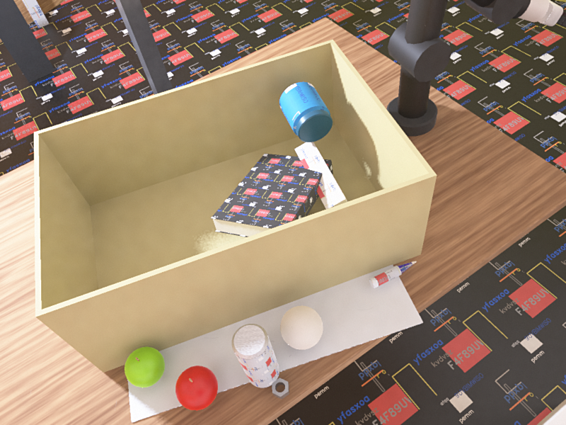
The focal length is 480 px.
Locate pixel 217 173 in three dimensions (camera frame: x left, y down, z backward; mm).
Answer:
(147, -88, -1067)

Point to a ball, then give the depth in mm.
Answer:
[301,327], 749 mm

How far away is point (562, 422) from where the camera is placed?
1.771 ft

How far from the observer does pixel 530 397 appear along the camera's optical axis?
1444 mm

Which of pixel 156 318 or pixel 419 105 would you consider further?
pixel 419 105

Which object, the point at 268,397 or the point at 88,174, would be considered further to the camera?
the point at 88,174

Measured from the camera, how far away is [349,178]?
3.317 ft

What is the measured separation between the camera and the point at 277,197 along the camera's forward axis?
85.2 centimetres

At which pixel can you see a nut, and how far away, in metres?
(278,383), 0.760 metres

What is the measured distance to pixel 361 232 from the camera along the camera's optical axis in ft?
2.49

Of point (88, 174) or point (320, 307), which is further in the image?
point (88, 174)

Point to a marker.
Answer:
(389, 274)

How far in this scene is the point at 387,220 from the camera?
75.6cm

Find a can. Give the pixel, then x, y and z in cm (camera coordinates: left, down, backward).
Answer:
(255, 355), at (3.8, 19.8, -66.2)

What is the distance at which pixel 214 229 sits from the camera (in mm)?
972

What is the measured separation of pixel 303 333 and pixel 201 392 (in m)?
0.18

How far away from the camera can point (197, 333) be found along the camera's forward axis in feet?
2.70

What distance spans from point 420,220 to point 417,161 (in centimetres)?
10.8

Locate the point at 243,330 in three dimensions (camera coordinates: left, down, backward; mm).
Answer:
(58, 170, -685)

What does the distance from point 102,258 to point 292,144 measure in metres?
0.48

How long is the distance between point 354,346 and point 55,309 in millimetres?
460
